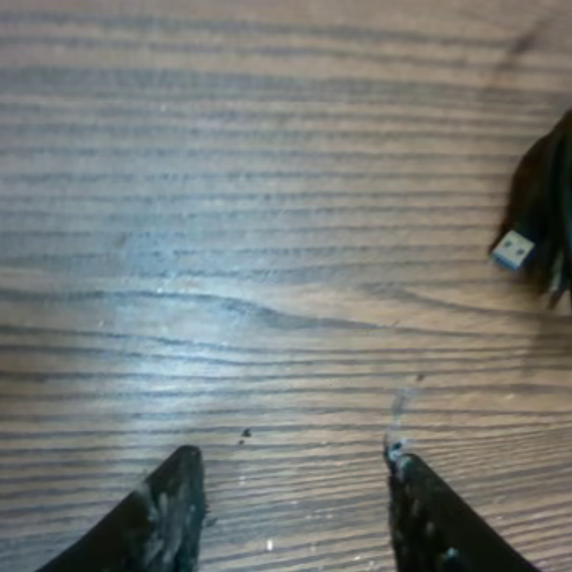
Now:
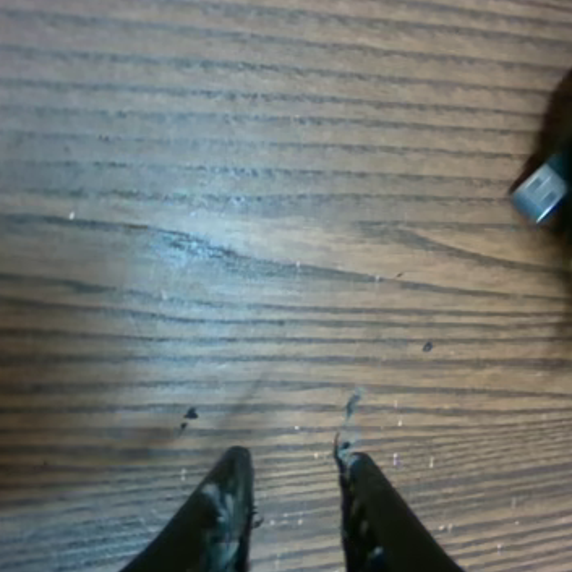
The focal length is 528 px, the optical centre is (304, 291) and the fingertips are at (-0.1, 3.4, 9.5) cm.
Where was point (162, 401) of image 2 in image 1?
[223, 424]
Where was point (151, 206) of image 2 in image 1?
[213, 281]
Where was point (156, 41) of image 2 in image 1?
[213, 162]
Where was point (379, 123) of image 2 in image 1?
[375, 209]
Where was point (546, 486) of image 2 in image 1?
[522, 487]
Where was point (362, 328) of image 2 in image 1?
[369, 364]
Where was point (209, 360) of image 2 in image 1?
[258, 393]
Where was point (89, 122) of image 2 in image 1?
[171, 222]
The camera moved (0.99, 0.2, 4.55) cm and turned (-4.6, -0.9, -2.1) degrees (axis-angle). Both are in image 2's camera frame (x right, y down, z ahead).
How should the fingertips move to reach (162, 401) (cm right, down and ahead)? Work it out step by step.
Match in image 1: (223, 424)
Lens distortion: small
Corrected for the turn = (223, 424) rotated by (4.6, 0.9, 2.1) degrees = (229, 377)
Disparity in x = 229 - 162 = 67 px
Pixels from centre = 229 - 304 = -75 px
Depth = (focal length × move right - pixels from centre × move ahead) / disparity = (528 × 0.99 - (-75) × 4.55) / 67 = (522.72 - (-341.25)) / 67 = 863.97 / 67 = 12.9 cm
Right of the camera = (x - centre x) × depth / focal length = (162 - 304) × 12.9 / 528 = -3.5 cm
Down from the camera = (y - centre y) × depth / focal length = (401 - 291) × 12.9 / 528 = 2.7 cm
From the fingertips = (right, down, depth) - fingertips = (-3.5, 2.7, 12.9) - (-0.1, 3.4, 9.5) = (-3.4, -0.7, 3.4) cm
Between the fingers? no
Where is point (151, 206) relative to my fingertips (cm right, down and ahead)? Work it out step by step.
Match in image 1: (213, 281)
Lens distortion: small
Corrected for the turn = (213, 281) rotated by (4.6, 0.9, 2.1) degrees = (222, 235)
Disparity in x = 222 - 151 = 71 px
Pixels from centre = 222 - 304 = -82 px
Depth = (focal length × move right - pixels from centre × move ahead) / disparity = (528 × 0.99 - (-82) × 4.55) / 71 = (522.72 - (-373.1)) / 71 = 895.82 / 71 = 12.6 cm
Right of the camera = (x - centre x) × depth / focal length = (151 - 304) × 12.6 / 528 = -3.7 cm
Down from the camera = (y - centre y) × depth / focal length = (206 - 291) × 12.6 / 528 = -2.0 cm
From the fingertips = (right, down, depth) - fingertips = (-3.7, -2.0, 12.6) - (-0.1, 3.4, 9.5) = (-3.6, -5.4, 3.1) cm
Between the fingers? no
